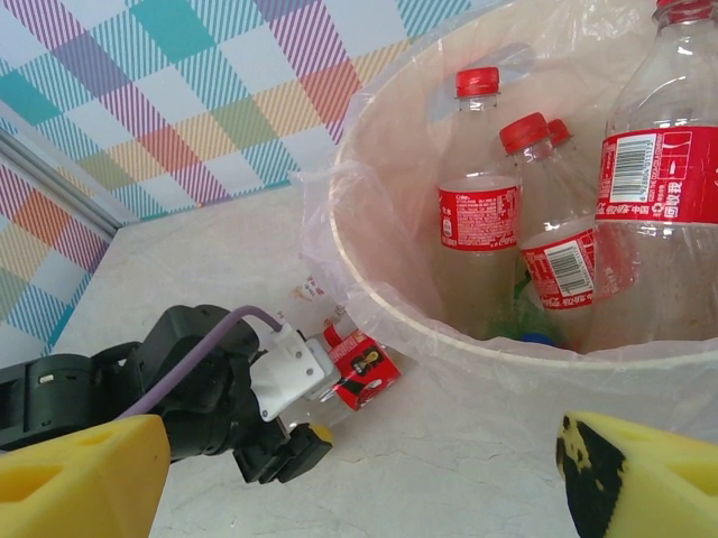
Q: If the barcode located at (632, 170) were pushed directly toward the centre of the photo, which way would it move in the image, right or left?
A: left
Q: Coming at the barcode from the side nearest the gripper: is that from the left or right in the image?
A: left
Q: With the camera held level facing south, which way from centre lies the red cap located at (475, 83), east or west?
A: west
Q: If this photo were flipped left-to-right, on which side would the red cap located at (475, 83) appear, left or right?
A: left
